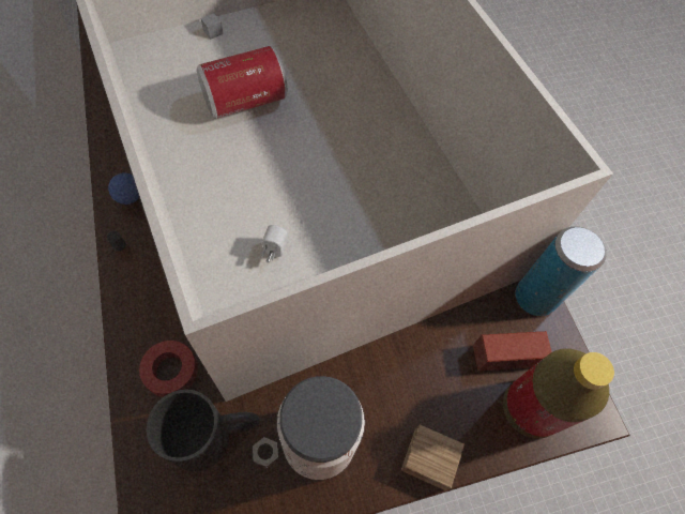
> How far from the camera would you say the point at 579,80 is? Use cm. Roughly is fine. Answer in JSON.
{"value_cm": 176}
> How much is the distance from the point at 71,121 to the block @ 432,457? Use cm. Roughly is fine. Answer in JSON.
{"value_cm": 105}
> Estimate how far from the lens the ball @ 123,189 is. Use cm. Roughly is fine. Answer in JSON.
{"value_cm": 68}
